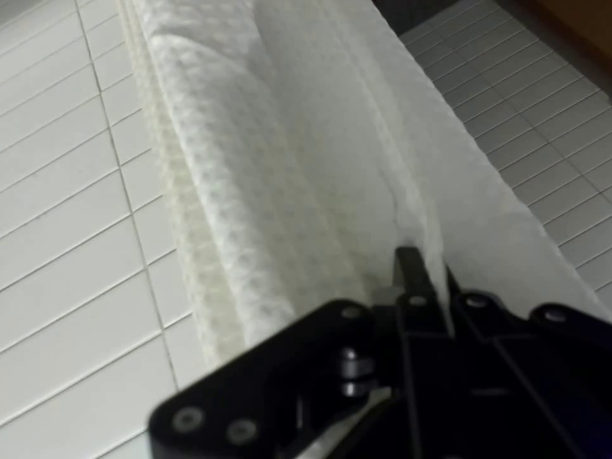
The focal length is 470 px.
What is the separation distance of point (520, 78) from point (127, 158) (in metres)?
1.53

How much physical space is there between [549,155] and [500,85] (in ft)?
1.17

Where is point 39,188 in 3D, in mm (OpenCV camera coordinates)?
(-328, -51, 601)

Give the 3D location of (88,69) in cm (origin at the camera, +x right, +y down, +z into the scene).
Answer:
(-30.0, -22.3, 67.0)

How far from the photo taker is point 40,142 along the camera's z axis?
638 mm

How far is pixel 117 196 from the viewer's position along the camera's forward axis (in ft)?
1.80

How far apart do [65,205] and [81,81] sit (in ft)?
0.66

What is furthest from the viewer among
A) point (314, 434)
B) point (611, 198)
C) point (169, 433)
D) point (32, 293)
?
point (611, 198)

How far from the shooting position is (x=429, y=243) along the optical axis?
0.17 meters

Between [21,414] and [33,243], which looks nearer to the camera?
[21,414]

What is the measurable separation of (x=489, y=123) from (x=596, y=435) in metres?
1.69

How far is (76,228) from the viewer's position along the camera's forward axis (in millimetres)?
551

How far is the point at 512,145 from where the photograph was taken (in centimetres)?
152.6

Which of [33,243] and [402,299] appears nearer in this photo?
[402,299]

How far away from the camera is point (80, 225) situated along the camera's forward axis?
550 mm

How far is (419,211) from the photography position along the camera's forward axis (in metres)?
0.18

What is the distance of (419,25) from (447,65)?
28.1 cm

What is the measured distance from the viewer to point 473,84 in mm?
1713

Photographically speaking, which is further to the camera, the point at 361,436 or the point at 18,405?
the point at 18,405

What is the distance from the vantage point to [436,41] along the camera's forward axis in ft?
6.18

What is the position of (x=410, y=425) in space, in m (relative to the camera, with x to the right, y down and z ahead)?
(0.017, 0.031, 0.074)

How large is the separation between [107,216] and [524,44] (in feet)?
5.57

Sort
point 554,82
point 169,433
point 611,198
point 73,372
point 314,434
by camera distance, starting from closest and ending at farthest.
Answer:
1. point 169,433
2. point 314,434
3. point 73,372
4. point 611,198
5. point 554,82
